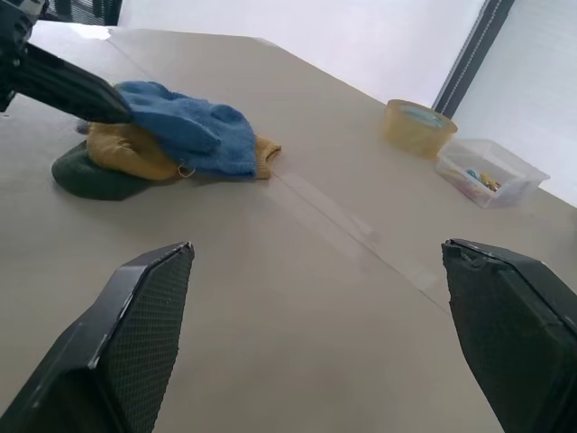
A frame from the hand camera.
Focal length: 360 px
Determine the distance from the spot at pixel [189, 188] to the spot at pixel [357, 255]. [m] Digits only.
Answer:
0.159
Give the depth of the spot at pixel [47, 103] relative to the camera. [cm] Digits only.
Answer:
23.9
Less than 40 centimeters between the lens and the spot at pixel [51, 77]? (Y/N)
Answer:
Y
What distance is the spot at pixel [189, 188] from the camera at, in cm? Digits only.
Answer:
32.0
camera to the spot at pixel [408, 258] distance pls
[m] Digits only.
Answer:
0.320
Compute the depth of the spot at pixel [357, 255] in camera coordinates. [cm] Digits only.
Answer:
30.4
